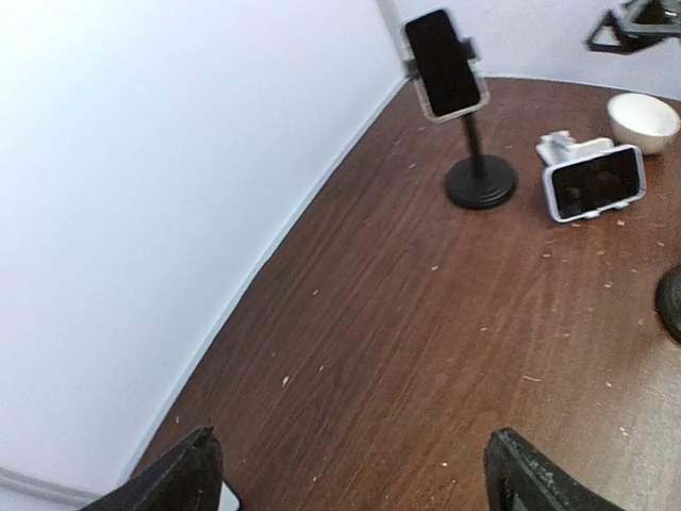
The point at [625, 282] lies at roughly 34.6 cm from the camera.
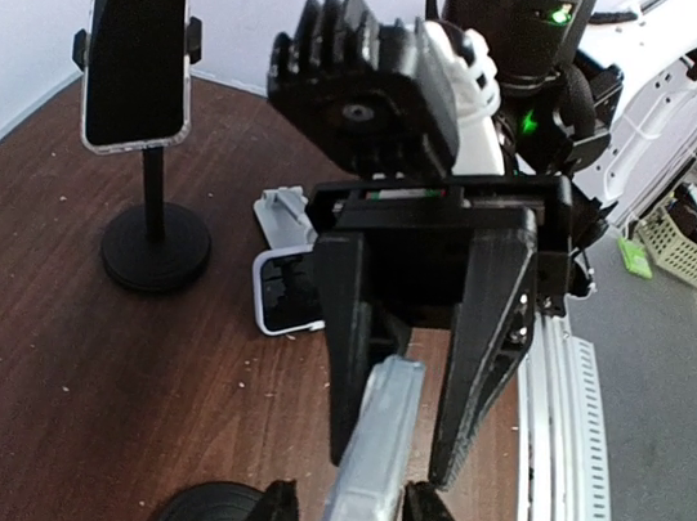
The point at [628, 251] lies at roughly 67.3 cm from the camera.
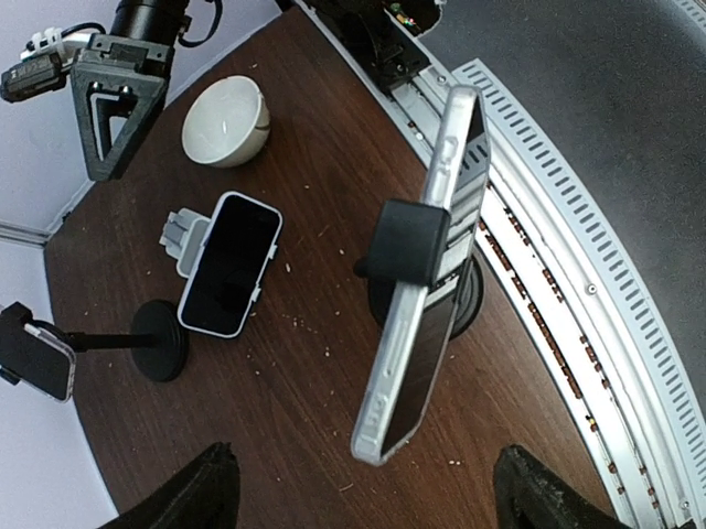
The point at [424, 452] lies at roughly 34.0 cm from the camera.
